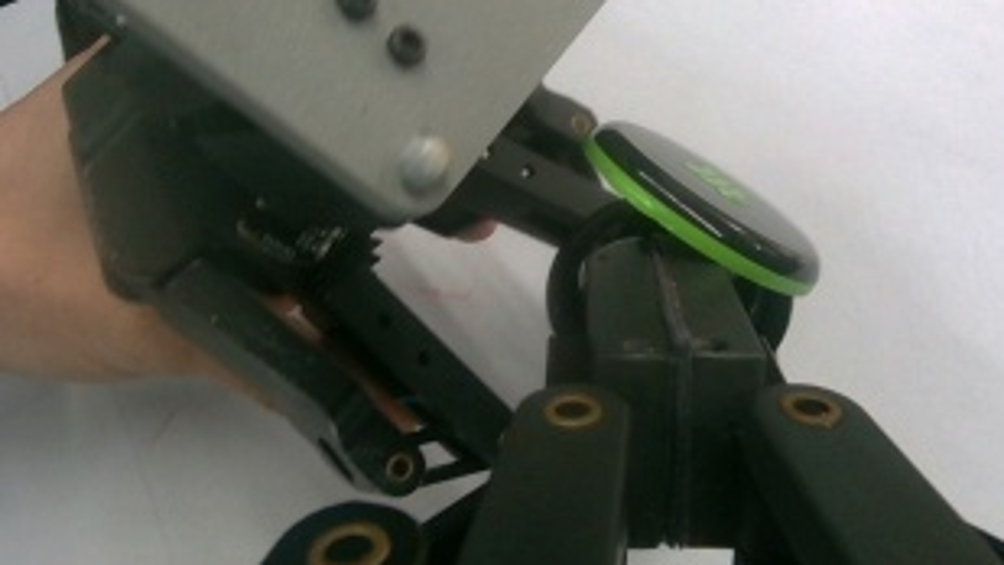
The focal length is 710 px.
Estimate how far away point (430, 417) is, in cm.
11.4
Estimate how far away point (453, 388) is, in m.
0.113
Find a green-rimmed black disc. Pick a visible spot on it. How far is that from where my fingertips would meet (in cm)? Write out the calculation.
Where the fingertips would meet: pixel (639, 297), depth ≈ 11.2 cm
Green-rimmed black disc: pixel (687, 196), depth ≈ 11.9 cm
Forward = object depth − fingertip depth = 11.9 − 11.2 = 0.7 cm
Right of the fingertips ≈ 0.9 cm
Down from the fingertips ≈ -1.7 cm
Straight-line distance = √(forward² + right² + down²) = √(0.7² + 0.9² + (-1.7)²) = 2.0 cm
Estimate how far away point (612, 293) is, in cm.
11.0
